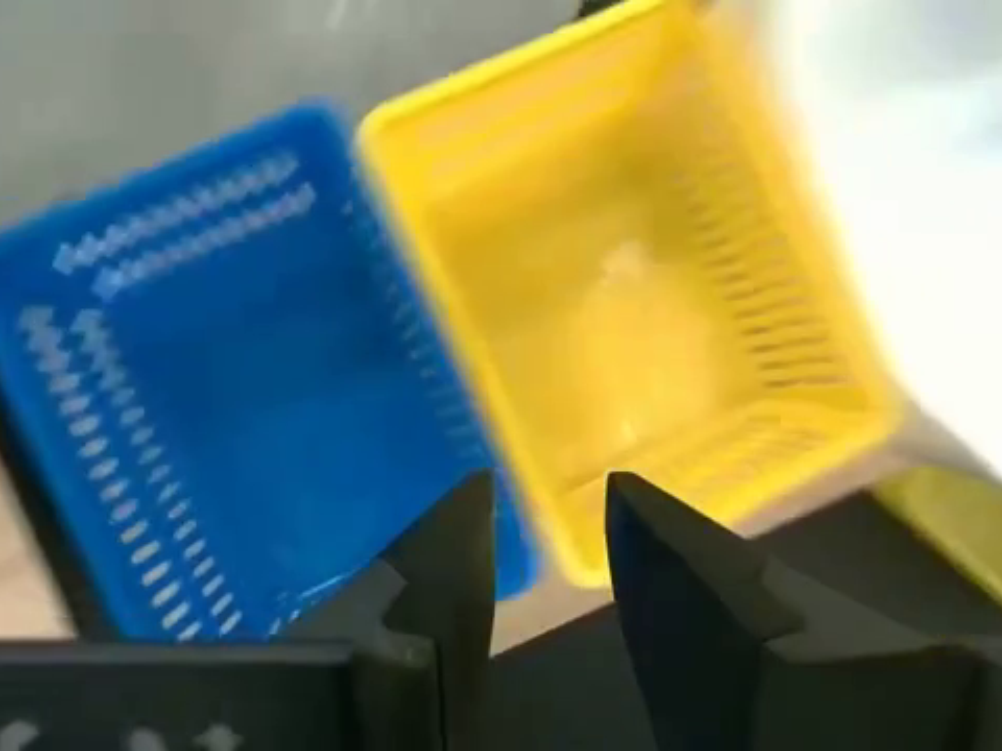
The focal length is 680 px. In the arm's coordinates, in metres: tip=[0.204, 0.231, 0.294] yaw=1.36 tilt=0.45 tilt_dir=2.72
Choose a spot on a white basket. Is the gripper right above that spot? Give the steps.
White basket: pixel (971, 103)
Where the gripper would land: (480, 463)
Gap right in the picture ~ 0.198 m
Gap up in the picture ~ 0.144 m
Picture right, in the arm's axes = (cos(yaw), sin(yaw)) = (cos(1.36), sin(1.36)) = (0.209, 0.978)
Picture up, in the arm's axes = (-sin(yaw), cos(yaw)) = (-0.978, 0.209)
Move = gap right * picture right + gap up * picture up = 0.198 * (0.209, 0.978) + 0.144 * (-0.978, 0.209) = (-0.099, 0.224) m
New position = tip + move = (0.204, 0.231) + (-0.099, 0.224) = (0.105, 0.455) m
Distance to move = sqrt((-0.099)**2 + 0.224**2) = 0.245 m
Lined up (within 0.02 m)? 0.245 >= 0.02, so no
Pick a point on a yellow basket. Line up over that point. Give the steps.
Yellow basket: pixel (623, 261)
Where the gripper would land: (480, 463)
Gap right in the picture ~ 0.057 m
Gap up in the picture ~ 0.081 m
Picture right, in the arm's axes = (cos(yaw), sin(yaw)) = (cos(1.36), sin(1.36)) = (0.209, 0.978)
Picture up, in the arm's axes = (-sin(yaw), cos(yaw)) = (-0.978, 0.209)
Move = gap right * picture right + gap up * picture up = 0.057 * (0.209, 0.978) + 0.081 * (-0.978, 0.209) = (-0.067, 0.073) m
New position = tip + move = (0.204, 0.231) + (-0.067, 0.073) = (0.137, 0.304) m
Distance to move = sqrt((-0.067)**2 + 0.073**2) = 0.099 m
Lined up to begin with (within 0.02 m)? 0.099 >= 0.02, so no
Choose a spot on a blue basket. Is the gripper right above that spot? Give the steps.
Blue basket: pixel (201, 326)
Where the gripper would land: (480, 463)
Gap right in the picture ~ -0.109 m
Gap up in the picture ~ 0.054 m
Picture right, in the arm's axes = (cos(yaw), sin(yaw)) = (cos(1.36), sin(1.36)) = (0.209, 0.978)
Picture up, in the arm's axes = (-sin(yaw), cos(yaw)) = (-0.978, 0.209)
Move = gap right * picture right + gap up * picture up = -0.109 * (0.209, 0.978) + 0.054 * (-0.978, 0.209) = (-0.076, -0.095) m
New position = tip + move = (0.204, 0.231) + (-0.076, -0.095) = (0.128, 0.136) m
Distance to move = sqrt((-0.076)**2 + (-0.095)**2) = 0.122 m
Lined up (within 0.02 m)? 0.122 >= 0.02, so no
